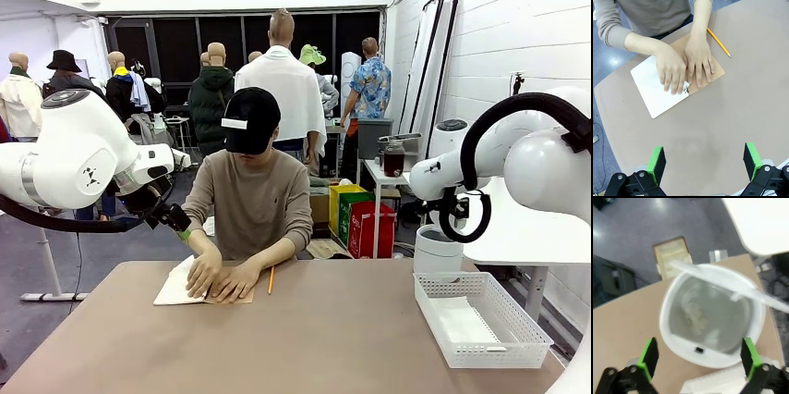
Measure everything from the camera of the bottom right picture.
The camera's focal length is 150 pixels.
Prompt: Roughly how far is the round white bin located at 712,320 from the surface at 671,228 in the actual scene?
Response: ~121.5 cm

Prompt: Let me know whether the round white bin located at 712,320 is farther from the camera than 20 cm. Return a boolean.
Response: true

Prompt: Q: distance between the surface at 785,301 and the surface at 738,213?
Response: ~109.4 cm

